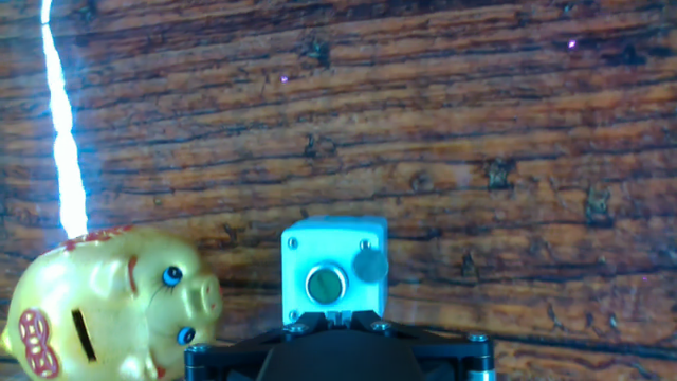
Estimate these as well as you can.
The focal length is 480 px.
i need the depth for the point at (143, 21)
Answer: Maybe 423 millimeters.
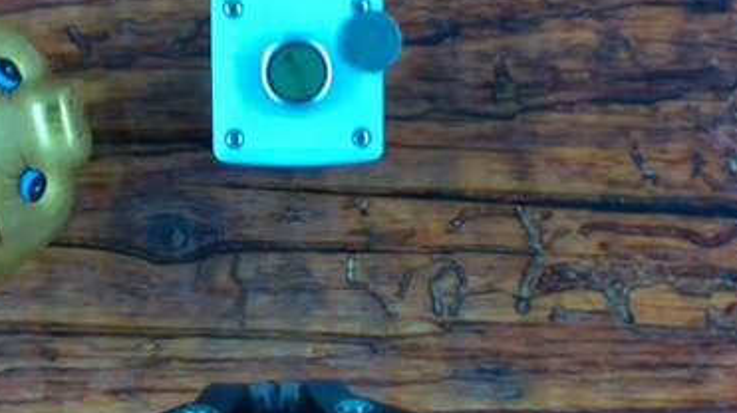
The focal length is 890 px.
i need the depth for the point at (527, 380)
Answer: Maybe 459 millimeters.
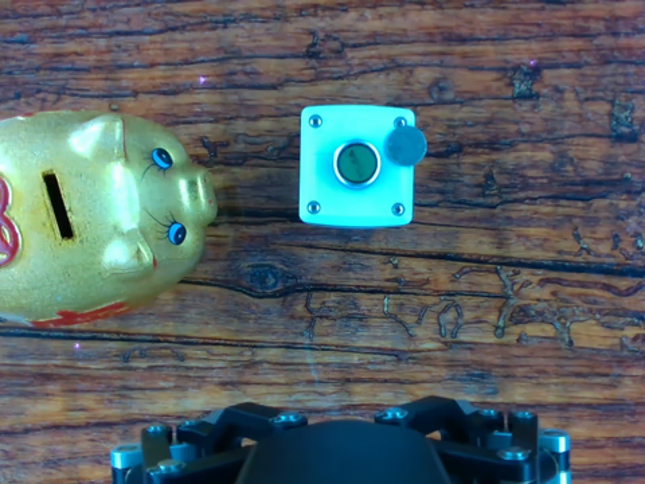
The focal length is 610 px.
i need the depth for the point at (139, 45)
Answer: Maybe 450 millimeters.
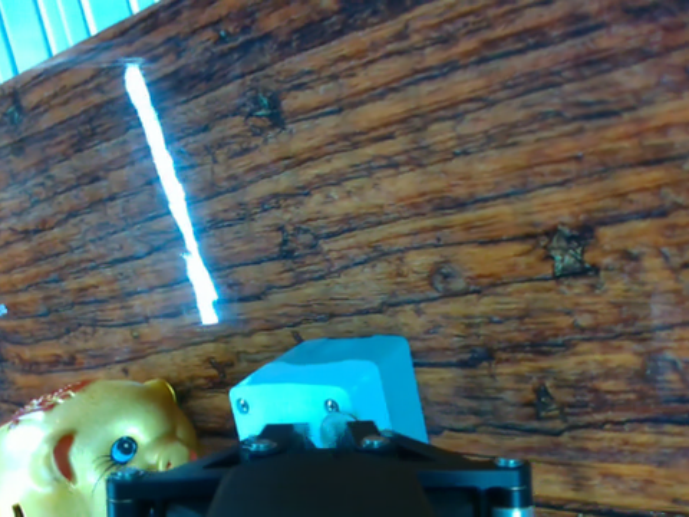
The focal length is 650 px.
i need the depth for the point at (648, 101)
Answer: Maybe 275 millimeters.
